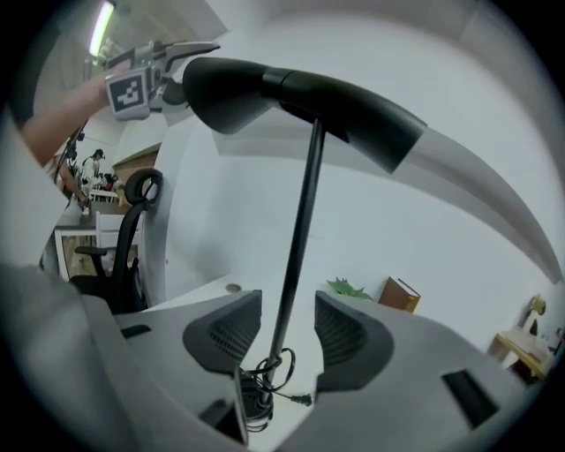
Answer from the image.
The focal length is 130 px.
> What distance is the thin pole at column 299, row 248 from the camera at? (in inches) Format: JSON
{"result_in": 3.7}
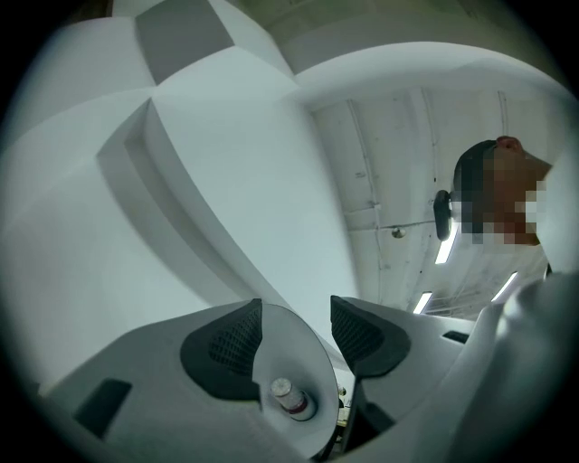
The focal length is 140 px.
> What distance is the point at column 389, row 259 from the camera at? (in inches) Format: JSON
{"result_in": 74.8}
